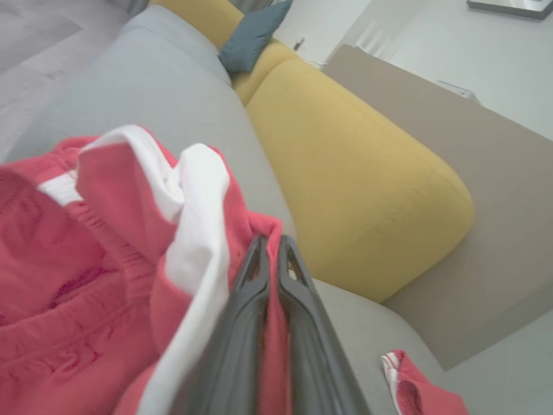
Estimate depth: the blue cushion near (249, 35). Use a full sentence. From the viewpoint of this photo, the blue cushion near (249, 35) is 63.5 in away.
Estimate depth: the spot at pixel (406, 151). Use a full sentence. From the viewpoint of this photo, the spot at pixel (406, 151) is 25.6 in away.
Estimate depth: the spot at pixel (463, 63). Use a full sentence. From the viewpoint of this photo, the spot at pixel (463, 63) is 51.7 in away.
